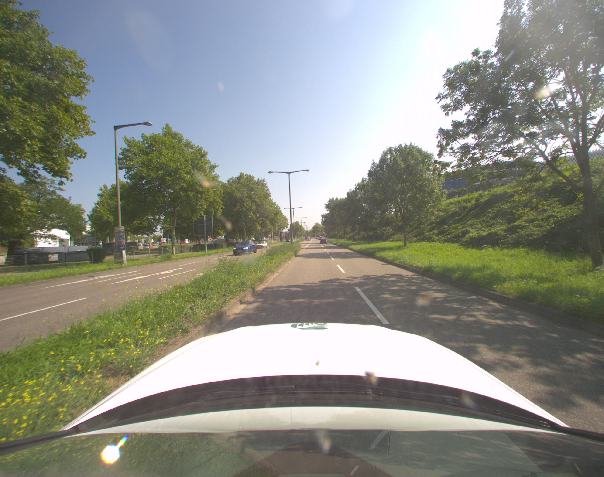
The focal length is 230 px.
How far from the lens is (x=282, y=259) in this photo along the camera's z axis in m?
13.1

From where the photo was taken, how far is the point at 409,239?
26102 millimetres

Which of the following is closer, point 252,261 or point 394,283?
point 394,283

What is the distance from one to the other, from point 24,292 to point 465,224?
25.8 meters

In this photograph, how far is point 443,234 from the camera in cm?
2153

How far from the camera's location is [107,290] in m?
7.78

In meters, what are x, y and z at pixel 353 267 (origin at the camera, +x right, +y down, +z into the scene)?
(2.38, 1.52, 11.44)

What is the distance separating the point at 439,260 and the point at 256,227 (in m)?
53.3

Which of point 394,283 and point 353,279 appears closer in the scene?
point 394,283

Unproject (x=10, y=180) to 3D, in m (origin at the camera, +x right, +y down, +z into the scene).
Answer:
(-14.20, -2.68, 10.86)

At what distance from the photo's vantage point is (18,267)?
73.8ft

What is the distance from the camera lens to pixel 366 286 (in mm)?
7056

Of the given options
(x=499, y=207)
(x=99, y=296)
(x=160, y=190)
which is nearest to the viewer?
(x=99, y=296)

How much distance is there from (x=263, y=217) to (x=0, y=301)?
135 ft

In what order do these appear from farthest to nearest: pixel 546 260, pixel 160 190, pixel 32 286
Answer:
pixel 160 190, pixel 32 286, pixel 546 260

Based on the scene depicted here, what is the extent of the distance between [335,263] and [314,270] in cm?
325

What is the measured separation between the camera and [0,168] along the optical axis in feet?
33.4

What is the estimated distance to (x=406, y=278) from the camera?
319 inches

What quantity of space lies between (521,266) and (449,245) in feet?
27.7

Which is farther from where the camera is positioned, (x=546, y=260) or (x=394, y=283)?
(x=546, y=260)

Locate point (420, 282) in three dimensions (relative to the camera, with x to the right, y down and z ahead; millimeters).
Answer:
(3853, 1497, 7611)

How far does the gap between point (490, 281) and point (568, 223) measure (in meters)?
8.03

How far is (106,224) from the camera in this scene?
1591 inches
